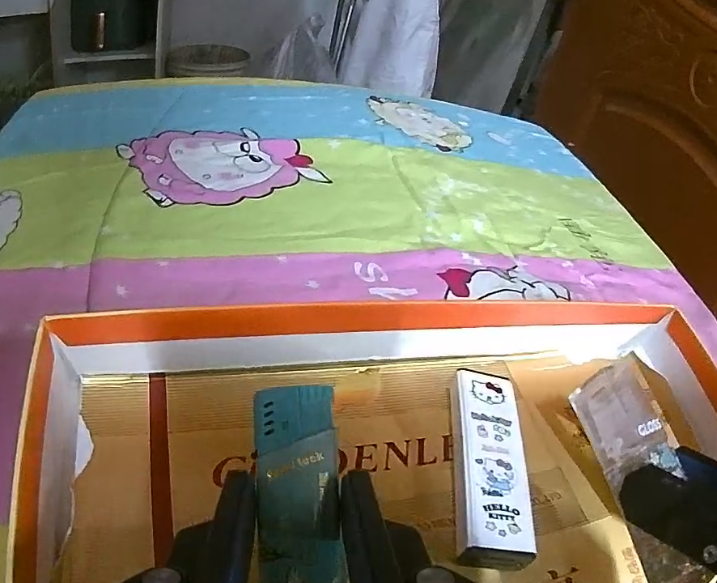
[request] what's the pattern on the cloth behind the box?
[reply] It has wide blue, green and pink bands with cartoon sheep and small stars.
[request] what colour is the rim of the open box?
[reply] Orange
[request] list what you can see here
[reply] An orange-rimmed box holding a teal item, a white Hello Kitty item and a clear packet, with black gripper fingers, a colourful sheep-print cloth and a brown wooden panel behind.
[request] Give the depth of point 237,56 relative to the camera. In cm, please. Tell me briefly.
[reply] I'd say 163.7 cm.
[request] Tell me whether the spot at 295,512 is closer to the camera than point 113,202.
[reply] yes
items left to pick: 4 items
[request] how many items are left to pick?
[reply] There are 4 items left to pick.
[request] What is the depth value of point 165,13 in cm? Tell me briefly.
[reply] Somewhere near 123.1 cm.
